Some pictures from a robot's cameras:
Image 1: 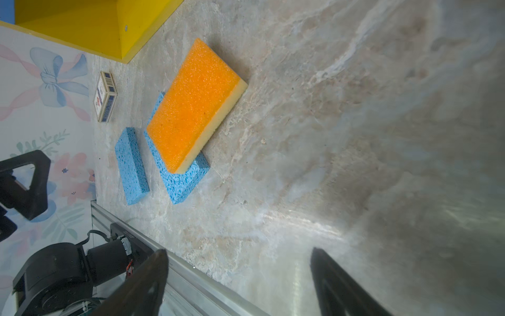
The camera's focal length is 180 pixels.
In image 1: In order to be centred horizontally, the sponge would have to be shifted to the right.
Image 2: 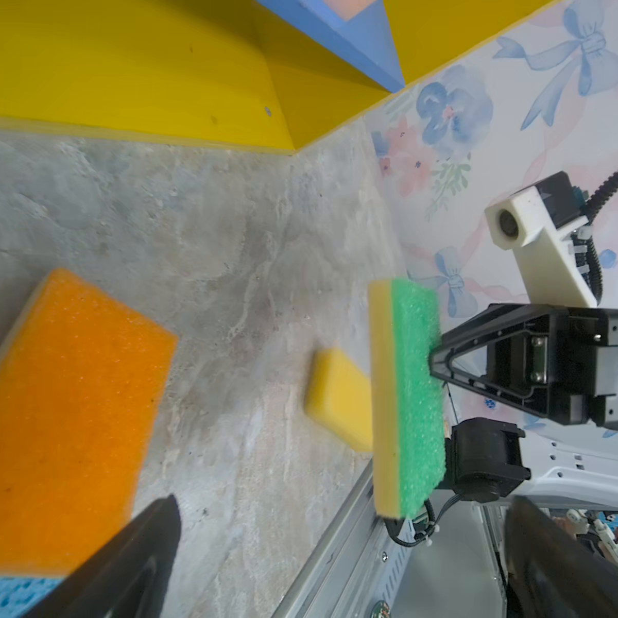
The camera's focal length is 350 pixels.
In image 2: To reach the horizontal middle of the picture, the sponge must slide left.
